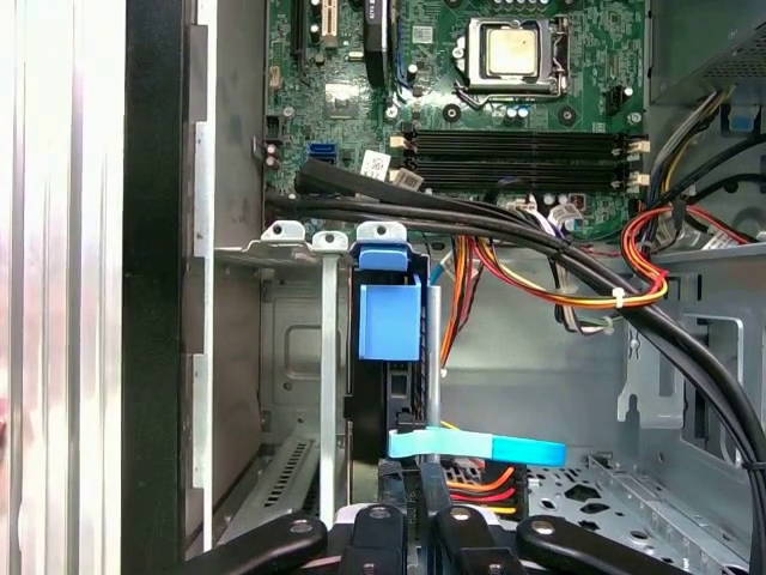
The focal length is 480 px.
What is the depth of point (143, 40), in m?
0.15
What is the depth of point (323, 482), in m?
0.17
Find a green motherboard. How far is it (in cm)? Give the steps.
Location: (306, 84)
Endpoints: (268, 97), (642, 97)
Size in pixels = 642 - 268 = 374 px
Real size ≈ 24.4 cm
Distance from the camera = focal length · real size / size in pixels = 480 · 24.4 / 374 = 31.3 cm
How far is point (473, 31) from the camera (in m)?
0.30
